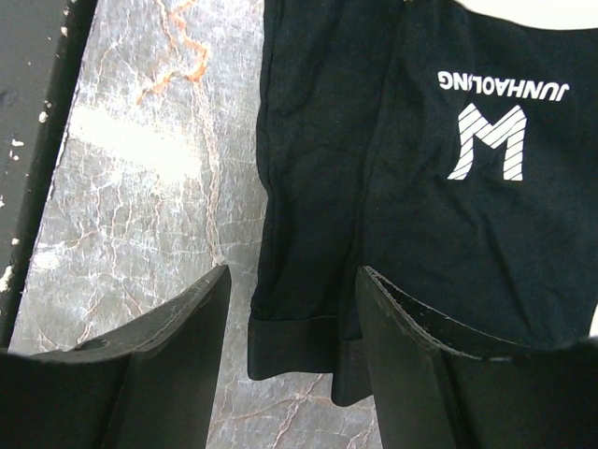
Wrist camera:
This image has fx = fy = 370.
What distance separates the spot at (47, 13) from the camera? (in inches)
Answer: 5in.
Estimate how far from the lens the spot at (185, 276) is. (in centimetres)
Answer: 16cm.
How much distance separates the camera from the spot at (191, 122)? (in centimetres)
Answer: 14cm.
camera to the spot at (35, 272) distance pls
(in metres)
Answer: 0.16m.
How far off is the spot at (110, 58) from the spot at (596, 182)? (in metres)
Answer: 0.20m.
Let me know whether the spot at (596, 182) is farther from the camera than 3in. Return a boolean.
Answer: True
